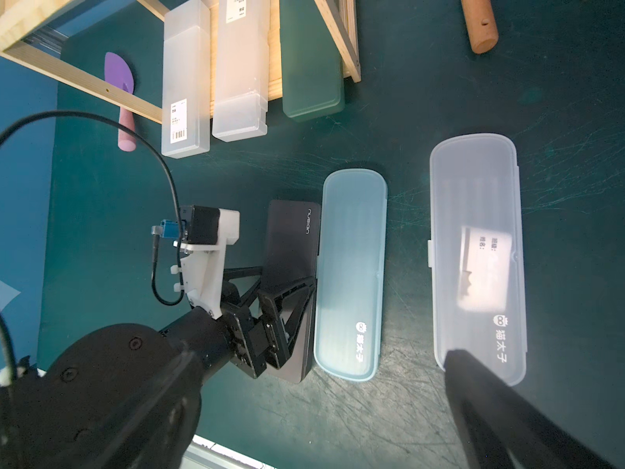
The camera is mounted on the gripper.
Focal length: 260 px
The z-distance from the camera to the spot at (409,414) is 28 cm.
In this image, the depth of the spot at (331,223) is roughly 31 cm.
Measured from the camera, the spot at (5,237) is 55 cm away.
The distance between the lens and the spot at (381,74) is 30 cm.
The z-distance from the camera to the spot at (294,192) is 35 cm.
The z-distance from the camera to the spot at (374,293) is 29 cm.
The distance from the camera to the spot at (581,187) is 23 cm.
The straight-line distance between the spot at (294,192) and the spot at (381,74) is 17 cm.
